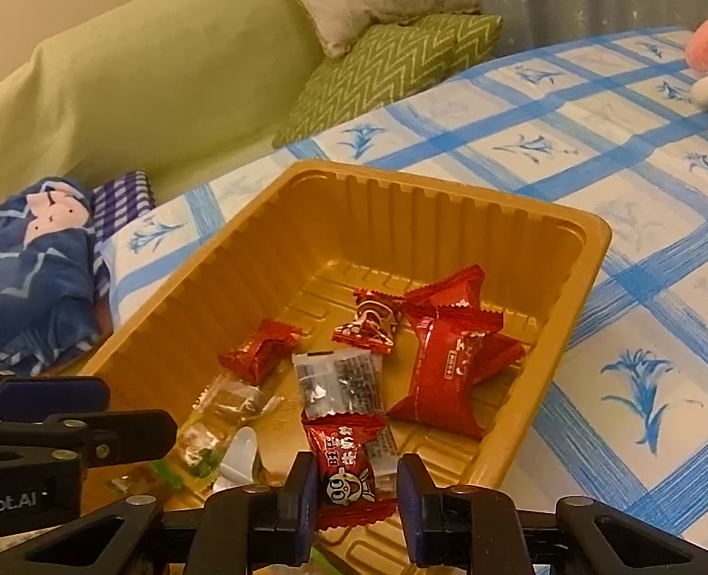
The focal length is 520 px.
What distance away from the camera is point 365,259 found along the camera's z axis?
0.358m

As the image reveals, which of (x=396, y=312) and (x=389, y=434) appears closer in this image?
(x=389, y=434)

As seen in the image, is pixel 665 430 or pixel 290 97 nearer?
pixel 665 430

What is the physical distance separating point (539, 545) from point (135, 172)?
121.8 centimetres

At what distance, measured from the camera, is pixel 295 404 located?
0.950ft

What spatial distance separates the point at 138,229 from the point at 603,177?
16.43 inches

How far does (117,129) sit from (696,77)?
1.136 metres

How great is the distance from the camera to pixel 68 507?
12.2 cm

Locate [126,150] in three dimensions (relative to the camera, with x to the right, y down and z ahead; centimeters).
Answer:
(-53.7, -33.5, 114.2)

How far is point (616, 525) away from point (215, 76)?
1.261 m

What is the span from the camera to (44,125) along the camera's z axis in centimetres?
103.6

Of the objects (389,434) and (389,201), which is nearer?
(389,434)

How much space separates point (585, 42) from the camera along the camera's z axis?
0.607 metres

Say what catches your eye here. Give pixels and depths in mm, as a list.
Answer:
- red wrapped candy (349, 473): 132 mm
- folded blue blanket (21, 276): 781 mm

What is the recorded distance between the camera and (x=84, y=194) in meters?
0.995

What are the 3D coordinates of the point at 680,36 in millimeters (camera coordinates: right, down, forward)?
(485, -393, 616)

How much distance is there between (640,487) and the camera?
0.689 ft

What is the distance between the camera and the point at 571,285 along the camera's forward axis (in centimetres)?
22.8
